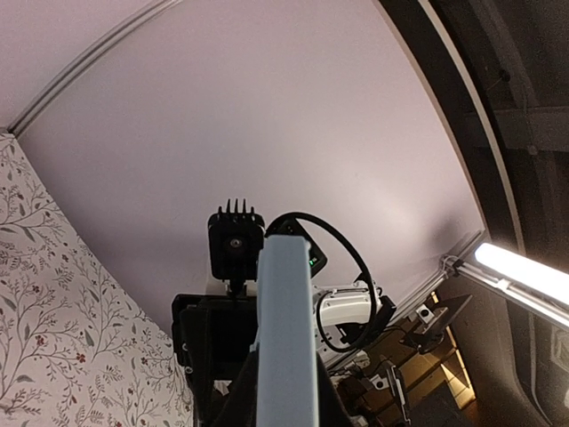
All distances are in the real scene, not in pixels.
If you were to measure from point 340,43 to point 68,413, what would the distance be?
0.89 metres

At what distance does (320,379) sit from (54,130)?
0.76m

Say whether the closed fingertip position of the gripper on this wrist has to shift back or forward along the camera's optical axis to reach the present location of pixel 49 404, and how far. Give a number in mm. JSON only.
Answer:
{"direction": "forward", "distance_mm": 148}

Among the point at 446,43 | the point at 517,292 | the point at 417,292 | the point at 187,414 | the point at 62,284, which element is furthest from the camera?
the point at 446,43

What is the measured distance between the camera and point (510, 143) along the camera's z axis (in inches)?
76.22

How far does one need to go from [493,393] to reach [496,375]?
0.62 meters

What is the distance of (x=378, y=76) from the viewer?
0.70 m

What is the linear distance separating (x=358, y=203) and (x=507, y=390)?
542.1 cm

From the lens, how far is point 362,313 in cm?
45.7

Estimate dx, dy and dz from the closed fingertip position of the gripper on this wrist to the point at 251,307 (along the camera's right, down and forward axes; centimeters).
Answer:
(-2.3, 2.1, 12.2)

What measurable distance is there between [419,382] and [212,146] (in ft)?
18.26

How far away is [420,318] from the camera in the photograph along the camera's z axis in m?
0.84

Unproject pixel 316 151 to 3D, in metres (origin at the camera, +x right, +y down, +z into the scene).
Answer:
(0.080, -0.135, 0.699)

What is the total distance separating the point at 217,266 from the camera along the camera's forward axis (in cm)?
19.7

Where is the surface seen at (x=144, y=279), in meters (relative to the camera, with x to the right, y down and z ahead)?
(-0.326, 0.167, 0.658)

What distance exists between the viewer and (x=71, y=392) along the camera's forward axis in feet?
0.95

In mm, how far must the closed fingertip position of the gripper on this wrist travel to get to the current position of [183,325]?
121

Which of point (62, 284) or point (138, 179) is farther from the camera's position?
point (138, 179)

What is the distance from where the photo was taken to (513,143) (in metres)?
1.91

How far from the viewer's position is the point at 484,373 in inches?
151.36

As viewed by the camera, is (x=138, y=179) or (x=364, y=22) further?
(x=364, y=22)

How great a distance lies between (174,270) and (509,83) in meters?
2.45

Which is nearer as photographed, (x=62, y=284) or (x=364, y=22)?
(x=62, y=284)

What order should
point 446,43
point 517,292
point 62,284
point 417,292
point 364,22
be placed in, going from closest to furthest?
point 62,284 < point 517,292 < point 364,22 < point 417,292 < point 446,43

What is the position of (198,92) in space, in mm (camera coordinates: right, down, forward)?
(-183, -258, 617)

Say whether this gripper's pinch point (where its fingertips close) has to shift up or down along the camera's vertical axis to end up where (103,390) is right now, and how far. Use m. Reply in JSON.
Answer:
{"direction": "down", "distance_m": 0.220}

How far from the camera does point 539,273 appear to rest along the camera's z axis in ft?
1.67
